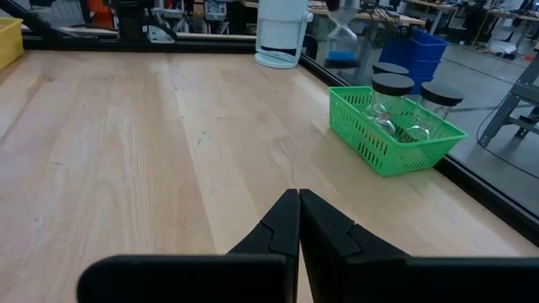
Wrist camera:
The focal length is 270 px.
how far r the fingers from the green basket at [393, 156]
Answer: 23.3 cm.
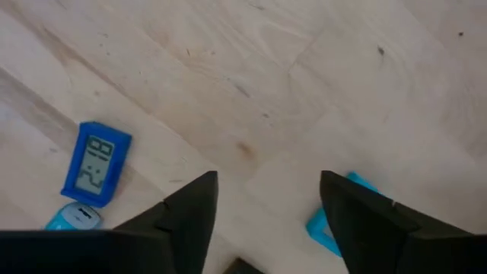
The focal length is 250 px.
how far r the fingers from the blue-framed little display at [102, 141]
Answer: 14.9 cm.
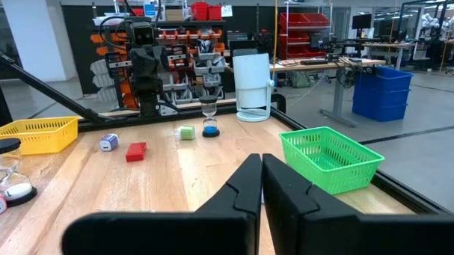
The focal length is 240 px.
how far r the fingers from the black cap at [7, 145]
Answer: 43.6 cm.
